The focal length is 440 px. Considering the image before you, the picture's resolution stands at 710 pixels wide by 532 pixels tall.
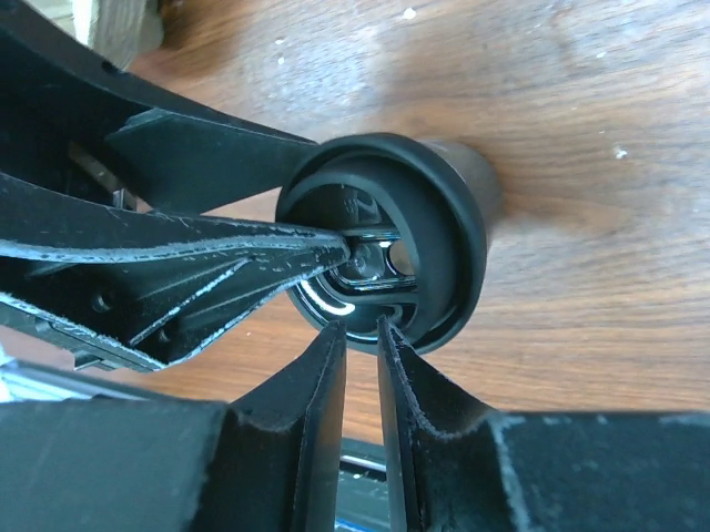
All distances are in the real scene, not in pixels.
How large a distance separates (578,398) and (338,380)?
0.653 ft

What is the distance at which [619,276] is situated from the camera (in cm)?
21.5

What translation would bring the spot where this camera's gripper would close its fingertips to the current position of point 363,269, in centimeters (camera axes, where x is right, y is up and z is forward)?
(0.1, 1.9, 2.1)

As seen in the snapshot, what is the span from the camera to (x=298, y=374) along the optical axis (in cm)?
9.4

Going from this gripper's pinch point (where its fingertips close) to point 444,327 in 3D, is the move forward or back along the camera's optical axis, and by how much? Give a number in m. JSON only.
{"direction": "forward", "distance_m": 0.019}

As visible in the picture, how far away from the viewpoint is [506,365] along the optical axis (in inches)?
10.37

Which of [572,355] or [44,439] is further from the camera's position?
[572,355]

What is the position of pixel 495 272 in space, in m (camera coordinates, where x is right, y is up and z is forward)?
(0.074, 0.000, 0.245)

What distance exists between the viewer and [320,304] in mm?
179

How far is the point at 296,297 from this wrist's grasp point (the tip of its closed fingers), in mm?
43

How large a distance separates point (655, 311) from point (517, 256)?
0.07 m

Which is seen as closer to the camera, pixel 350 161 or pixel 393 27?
pixel 350 161

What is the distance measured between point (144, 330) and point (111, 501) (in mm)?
127

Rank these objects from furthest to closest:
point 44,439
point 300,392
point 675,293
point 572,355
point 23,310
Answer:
point 572,355 → point 675,293 → point 23,310 → point 300,392 → point 44,439

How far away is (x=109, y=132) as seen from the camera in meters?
0.15

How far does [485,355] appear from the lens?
267mm

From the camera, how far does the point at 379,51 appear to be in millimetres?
230

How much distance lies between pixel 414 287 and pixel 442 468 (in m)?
0.12

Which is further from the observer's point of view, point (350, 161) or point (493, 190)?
point (493, 190)

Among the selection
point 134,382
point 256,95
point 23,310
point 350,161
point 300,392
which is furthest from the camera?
point 134,382

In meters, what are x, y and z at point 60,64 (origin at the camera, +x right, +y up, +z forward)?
(-0.092, 0.063, 0.131)

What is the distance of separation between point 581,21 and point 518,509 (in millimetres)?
216

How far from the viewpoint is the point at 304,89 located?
260 millimetres

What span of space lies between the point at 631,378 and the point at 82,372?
60.7cm

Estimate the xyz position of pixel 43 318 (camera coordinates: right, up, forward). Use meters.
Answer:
(-0.091, -0.013, 0.122)

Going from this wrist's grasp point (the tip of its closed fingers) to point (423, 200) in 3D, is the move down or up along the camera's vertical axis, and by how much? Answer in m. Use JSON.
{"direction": "up", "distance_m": 0.043}

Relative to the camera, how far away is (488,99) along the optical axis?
214 mm
